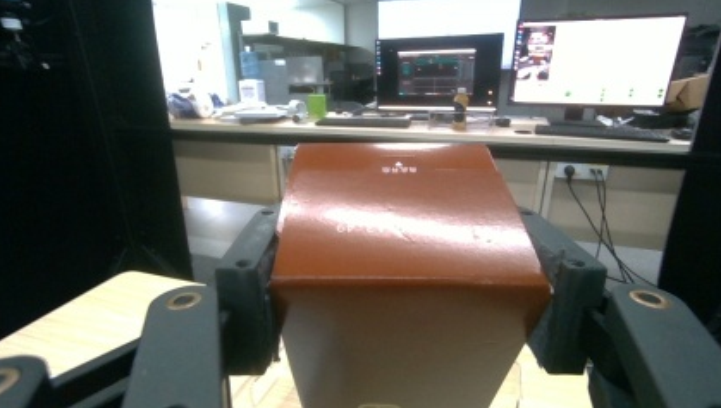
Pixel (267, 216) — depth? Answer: Looks like 0.1 m.
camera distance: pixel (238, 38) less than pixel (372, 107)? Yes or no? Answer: no
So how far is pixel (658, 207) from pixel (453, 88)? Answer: Around 0.9 m, point to point.
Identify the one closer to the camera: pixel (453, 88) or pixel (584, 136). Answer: Pretty sure it's pixel (584, 136).
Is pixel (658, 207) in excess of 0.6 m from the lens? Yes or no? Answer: yes
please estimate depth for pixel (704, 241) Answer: 1.0 m from the camera.
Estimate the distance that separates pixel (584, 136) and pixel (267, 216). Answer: It's about 1.5 m.
